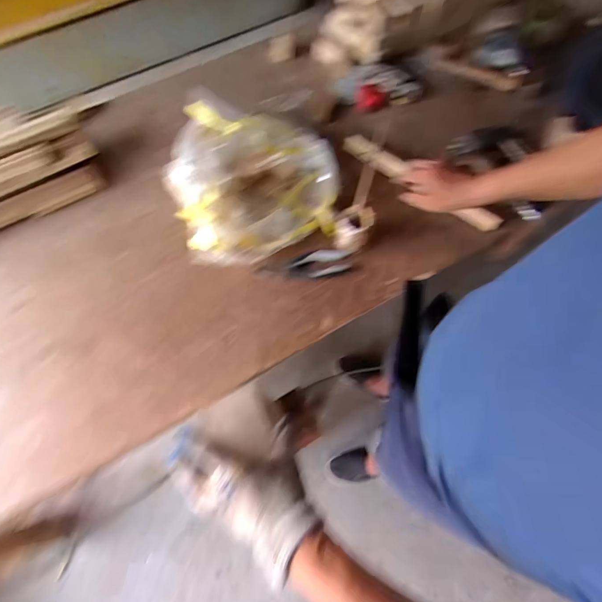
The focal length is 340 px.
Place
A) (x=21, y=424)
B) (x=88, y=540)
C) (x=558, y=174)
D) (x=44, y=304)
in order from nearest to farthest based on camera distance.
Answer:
(x=558, y=174)
(x=21, y=424)
(x=44, y=304)
(x=88, y=540)

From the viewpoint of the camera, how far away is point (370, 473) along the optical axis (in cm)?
120.8

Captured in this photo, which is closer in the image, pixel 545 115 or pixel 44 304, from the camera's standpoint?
pixel 44 304

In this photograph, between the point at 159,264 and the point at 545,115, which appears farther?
the point at 545,115

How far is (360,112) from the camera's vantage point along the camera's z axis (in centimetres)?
83.0

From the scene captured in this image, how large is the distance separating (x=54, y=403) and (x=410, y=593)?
47.18 inches

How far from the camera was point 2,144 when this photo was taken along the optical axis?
70.8 cm

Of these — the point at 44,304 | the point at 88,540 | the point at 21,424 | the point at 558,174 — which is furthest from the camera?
the point at 88,540

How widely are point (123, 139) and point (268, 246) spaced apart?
0.435 meters

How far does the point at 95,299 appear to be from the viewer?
72.9 centimetres

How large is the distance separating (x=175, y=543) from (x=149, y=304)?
3.044 ft

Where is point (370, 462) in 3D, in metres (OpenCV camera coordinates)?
(0.244, 0.569, 1.215)

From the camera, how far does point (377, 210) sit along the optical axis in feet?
2.494

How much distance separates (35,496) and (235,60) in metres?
1.016

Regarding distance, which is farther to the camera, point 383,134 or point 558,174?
point 383,134

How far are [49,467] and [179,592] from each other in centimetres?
82.1

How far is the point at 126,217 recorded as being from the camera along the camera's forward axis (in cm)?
77.6

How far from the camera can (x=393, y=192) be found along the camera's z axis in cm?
73.3

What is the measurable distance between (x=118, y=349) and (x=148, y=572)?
3.128 feet

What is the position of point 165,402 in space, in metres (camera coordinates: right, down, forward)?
(-0.254, 0.190, 0.647)

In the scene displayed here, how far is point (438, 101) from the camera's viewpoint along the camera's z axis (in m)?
0.825

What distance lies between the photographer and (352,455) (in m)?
1.231

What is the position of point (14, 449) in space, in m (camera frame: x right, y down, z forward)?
(-0.516, 0.266, 0.621)
